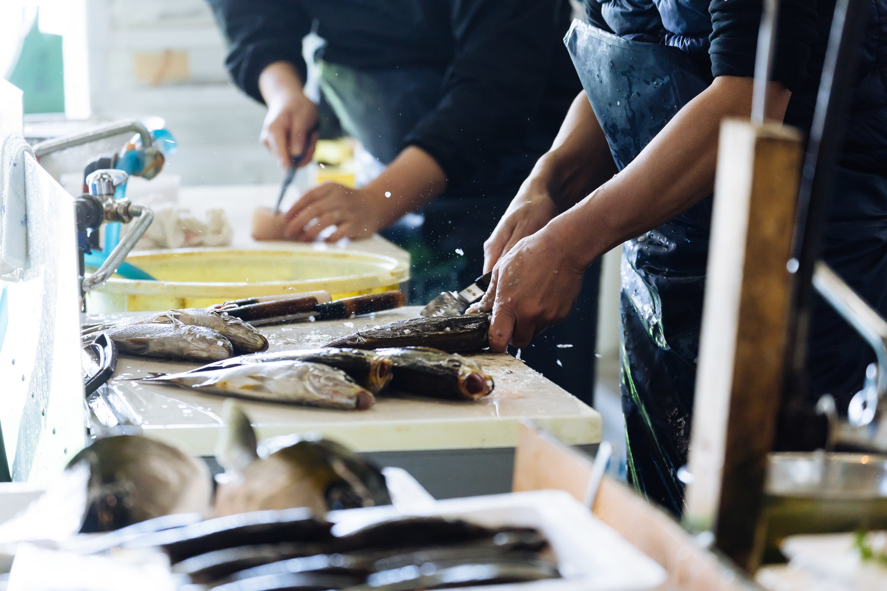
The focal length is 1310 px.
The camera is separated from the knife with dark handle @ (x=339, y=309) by 1.63 metres.
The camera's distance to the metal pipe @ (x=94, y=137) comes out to 1.70 metres.
